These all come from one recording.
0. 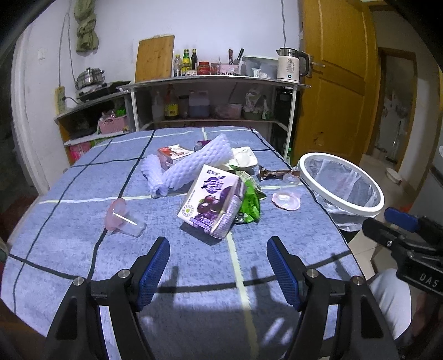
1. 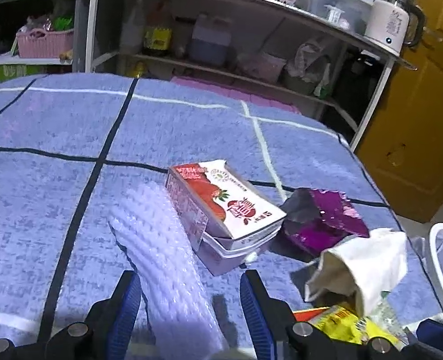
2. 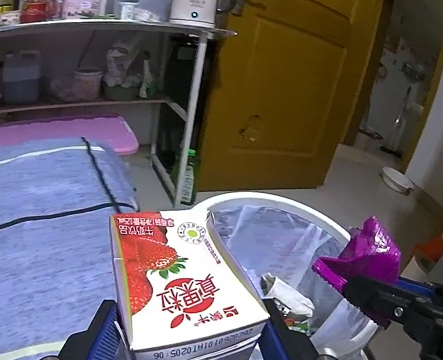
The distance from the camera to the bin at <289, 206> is 40.4 centimeters.
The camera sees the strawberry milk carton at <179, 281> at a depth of 10.4 centimeters.
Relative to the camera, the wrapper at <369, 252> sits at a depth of 14.8 centimeters.
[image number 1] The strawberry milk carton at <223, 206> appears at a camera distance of 16.8 centimeters.
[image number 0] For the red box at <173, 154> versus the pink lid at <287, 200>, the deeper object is the red box.
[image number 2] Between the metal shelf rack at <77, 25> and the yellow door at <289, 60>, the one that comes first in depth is the metal shelf rack.
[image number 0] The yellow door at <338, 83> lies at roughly 85.5 centimeters from the camera.
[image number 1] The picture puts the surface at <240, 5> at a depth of 102.7 centimeters.
